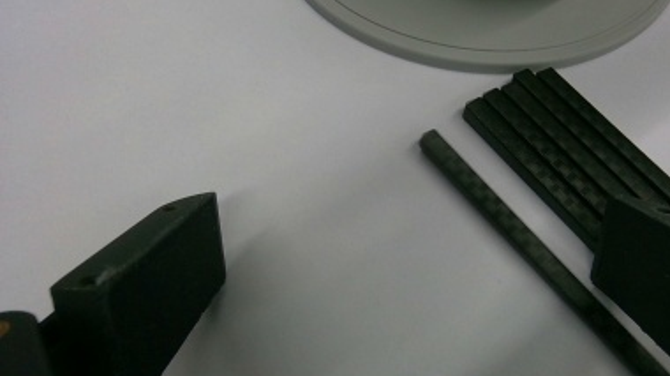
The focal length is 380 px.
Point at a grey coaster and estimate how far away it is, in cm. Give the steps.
Position in the image: (455, 22)
Edges: (330, 20), (653, 20)
Size in pixels = 653 - 330 = 323 px
Real size ~ 10.8 cm
Distance = focal length * real size / size in pixels = 380 * 10.8 / 323 = 12.7 cm
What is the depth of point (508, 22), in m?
0.127
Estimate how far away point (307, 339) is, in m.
0.091
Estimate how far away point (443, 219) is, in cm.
10.2
